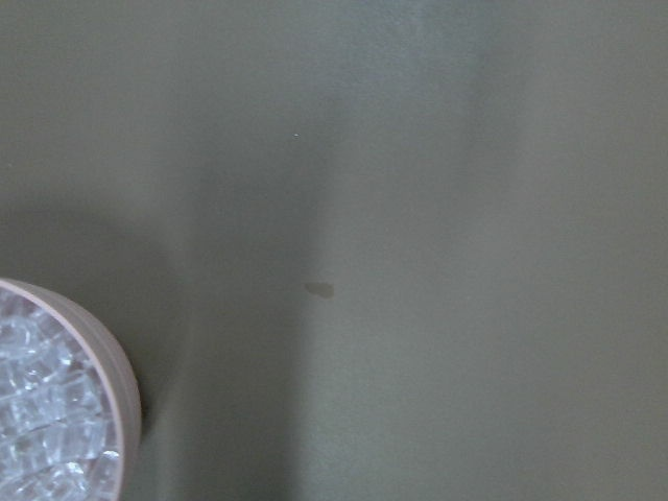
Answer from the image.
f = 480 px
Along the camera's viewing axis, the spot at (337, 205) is 35.8 cm out.
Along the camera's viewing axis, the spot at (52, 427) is 30.5 cm out.
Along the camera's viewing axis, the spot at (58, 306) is 28.3 cm out.
